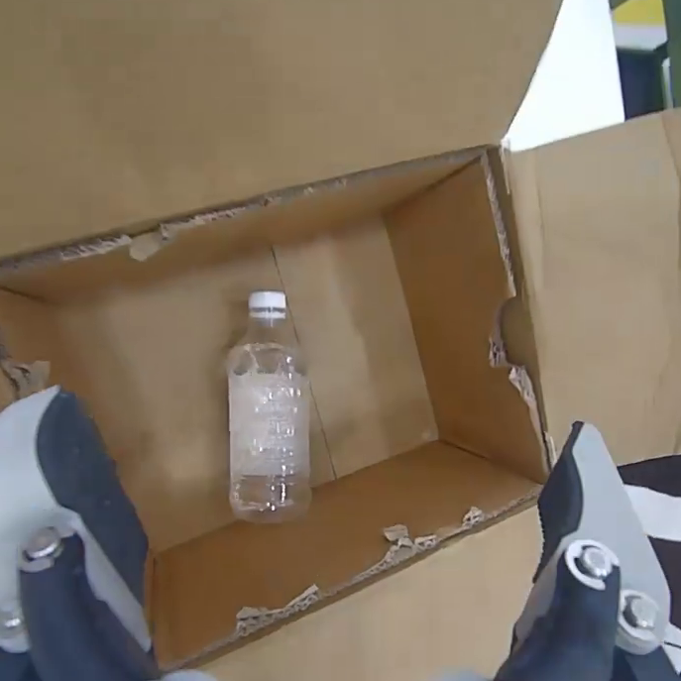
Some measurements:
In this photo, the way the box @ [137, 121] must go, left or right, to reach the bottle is right.
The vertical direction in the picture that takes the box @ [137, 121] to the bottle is down.
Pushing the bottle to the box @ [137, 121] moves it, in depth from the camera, closer
